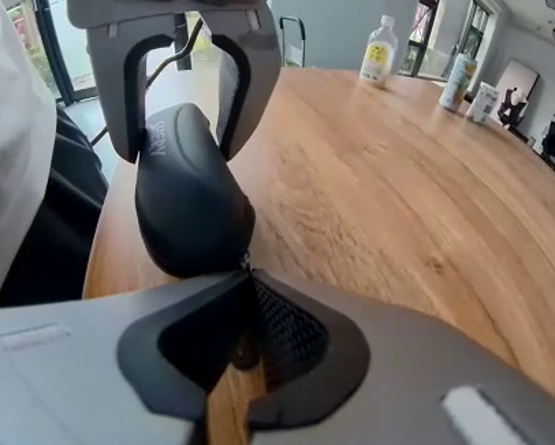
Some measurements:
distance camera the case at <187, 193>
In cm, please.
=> Around 9.3 cm
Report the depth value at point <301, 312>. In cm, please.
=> Around 7.7 cm
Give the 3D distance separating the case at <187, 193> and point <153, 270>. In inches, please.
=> Around 2.9 in
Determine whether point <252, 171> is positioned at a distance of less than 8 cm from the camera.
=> No
